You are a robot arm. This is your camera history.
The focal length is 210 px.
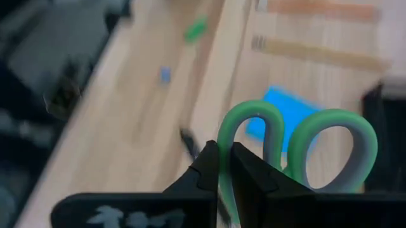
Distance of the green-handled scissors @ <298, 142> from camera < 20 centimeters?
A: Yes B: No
A
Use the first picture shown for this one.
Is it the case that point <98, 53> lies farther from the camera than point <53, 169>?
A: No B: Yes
B
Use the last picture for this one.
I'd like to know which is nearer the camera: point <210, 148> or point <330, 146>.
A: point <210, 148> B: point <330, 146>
A
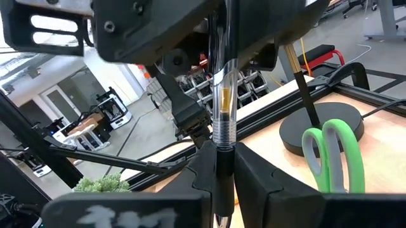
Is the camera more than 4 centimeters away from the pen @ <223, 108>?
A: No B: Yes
B
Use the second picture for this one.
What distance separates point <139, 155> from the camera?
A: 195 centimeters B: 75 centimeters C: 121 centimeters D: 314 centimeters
D
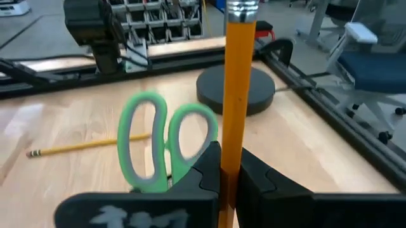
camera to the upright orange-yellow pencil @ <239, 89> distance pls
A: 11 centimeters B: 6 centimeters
B
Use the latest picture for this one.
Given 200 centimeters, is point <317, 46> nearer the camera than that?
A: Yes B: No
B
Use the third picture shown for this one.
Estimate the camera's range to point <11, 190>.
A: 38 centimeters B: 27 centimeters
B
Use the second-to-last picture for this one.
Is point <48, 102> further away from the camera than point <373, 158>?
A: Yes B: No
A
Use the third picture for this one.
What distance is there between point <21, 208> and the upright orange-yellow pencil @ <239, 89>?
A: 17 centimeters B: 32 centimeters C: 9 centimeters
B
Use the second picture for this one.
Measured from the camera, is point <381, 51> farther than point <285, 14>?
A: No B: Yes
B
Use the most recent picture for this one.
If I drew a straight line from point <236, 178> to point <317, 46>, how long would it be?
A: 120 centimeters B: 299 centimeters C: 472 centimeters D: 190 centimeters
B
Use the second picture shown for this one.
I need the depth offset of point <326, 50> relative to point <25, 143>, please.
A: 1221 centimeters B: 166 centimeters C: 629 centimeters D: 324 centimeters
B
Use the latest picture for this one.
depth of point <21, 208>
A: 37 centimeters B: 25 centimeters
B
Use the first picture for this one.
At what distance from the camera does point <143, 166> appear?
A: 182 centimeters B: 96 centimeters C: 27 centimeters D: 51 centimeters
C
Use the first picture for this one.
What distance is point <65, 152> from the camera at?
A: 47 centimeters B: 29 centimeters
B
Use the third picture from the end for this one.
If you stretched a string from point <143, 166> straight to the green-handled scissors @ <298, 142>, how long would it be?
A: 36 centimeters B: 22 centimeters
B
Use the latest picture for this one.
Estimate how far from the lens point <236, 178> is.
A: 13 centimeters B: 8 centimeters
B
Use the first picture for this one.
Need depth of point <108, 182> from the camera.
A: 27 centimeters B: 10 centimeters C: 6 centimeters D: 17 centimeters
A
